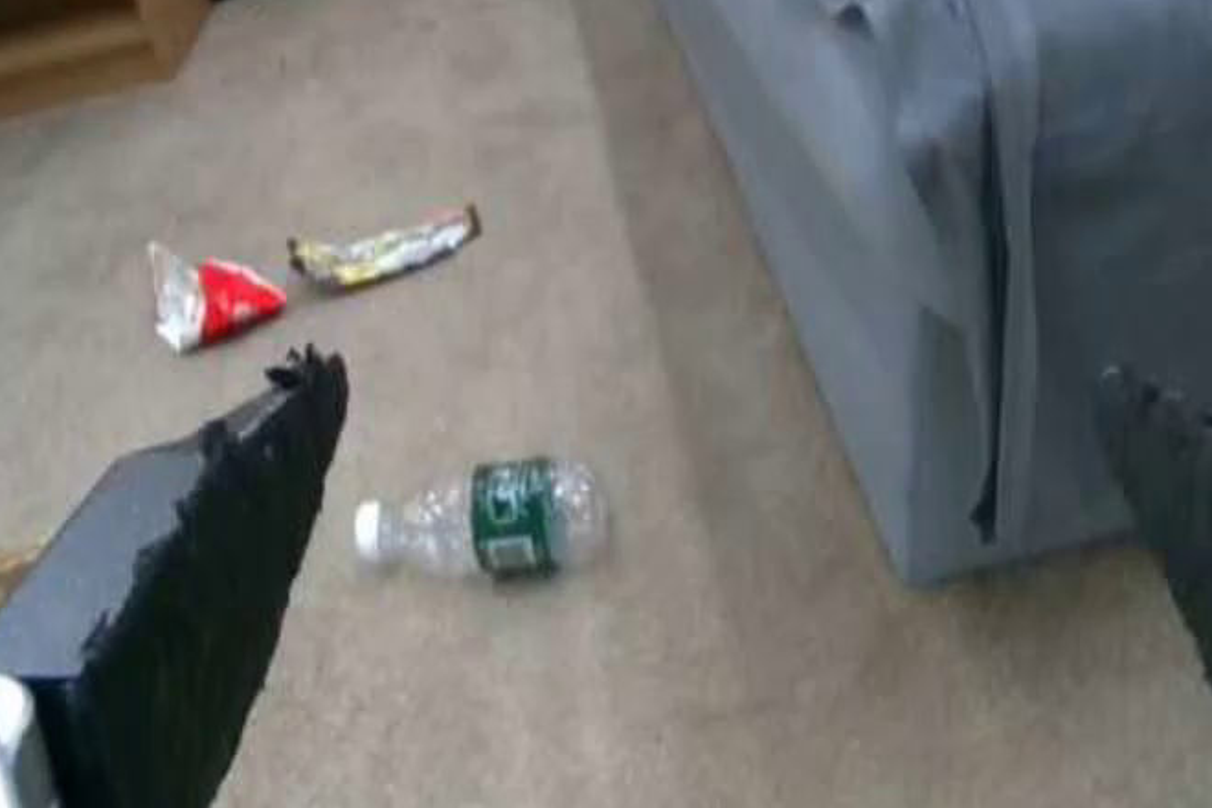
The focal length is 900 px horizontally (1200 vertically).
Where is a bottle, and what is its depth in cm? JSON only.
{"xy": [526, 518], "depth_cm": 61.4}
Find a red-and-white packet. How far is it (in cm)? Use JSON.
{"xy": [206, 302], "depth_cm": 89.5}
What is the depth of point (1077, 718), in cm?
51.2
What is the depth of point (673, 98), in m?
1.140
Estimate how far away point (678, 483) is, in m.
0.686
